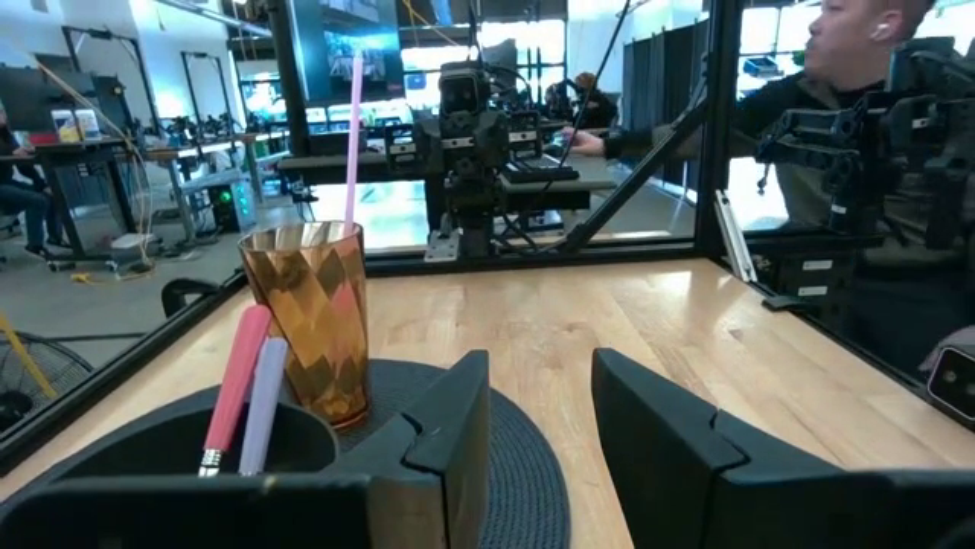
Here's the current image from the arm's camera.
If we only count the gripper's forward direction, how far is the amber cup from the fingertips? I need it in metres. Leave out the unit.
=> 0.226
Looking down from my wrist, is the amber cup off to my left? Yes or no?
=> yes
